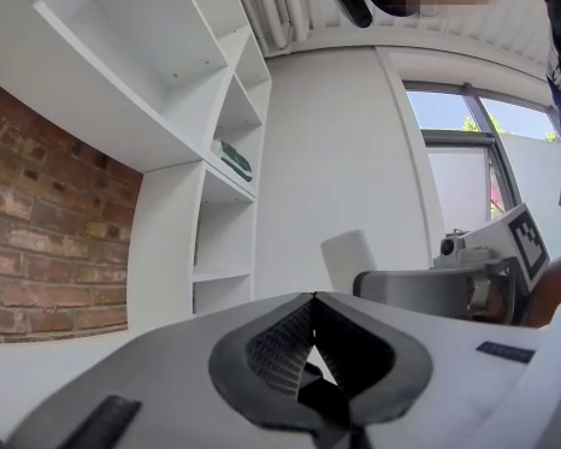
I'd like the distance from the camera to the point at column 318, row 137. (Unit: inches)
~39.6 in
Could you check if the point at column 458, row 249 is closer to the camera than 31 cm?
yes
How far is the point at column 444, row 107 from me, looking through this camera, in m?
~1.100 m
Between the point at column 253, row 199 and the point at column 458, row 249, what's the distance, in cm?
~59.7 cm
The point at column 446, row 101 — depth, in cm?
~110.1 cm
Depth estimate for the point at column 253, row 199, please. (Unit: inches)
~25.6 in
